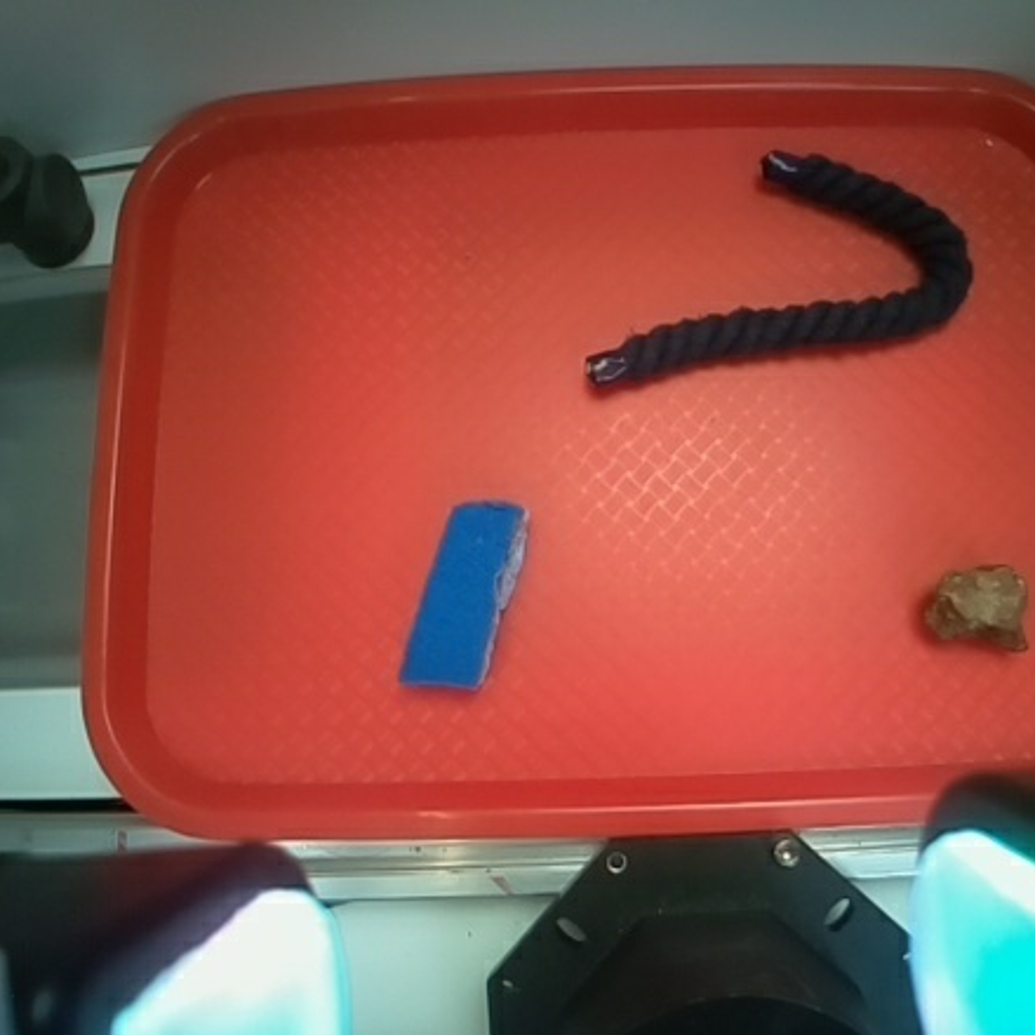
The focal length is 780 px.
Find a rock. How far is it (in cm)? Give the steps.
Pixel: (979, 605)
Edge pixels: (925, 608), (1026, 608)
Span in pixels = 1026 − 925 = 101 px
Actual span ≈ 3.4 cm
Depth = focal length × actual span ÷ span in pixels = 780 × 3.4 ÷ 101 = 26.3 cm
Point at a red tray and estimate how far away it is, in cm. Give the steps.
Pixel: (276, 356)
Edge pixels: (607, 73), (640, 832)
Span in pixels = √((640 − 607)² + (832 − 73)²) = 760 px
Actual span ≈ 29.4 cm
Depth = focal length × actual span ÷ span in pixels = 780 × 29.4 ÷ 760 = 30.2 cm
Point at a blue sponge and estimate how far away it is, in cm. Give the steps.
Pixel: (469, 593)
Edge pixels: (437, 687), (497, 502)
Span in pixels = √((497 − 437)² + (687 − 502)²) = 194 px
Actual span ≈ 6.9 cm
Depth = focal length × actual span ÷ span in pixels = 780 × 6.9 ÷ 194 = 27.7 cm
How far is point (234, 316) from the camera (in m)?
0.301
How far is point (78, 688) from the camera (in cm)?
28.6
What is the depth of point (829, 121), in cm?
31.4
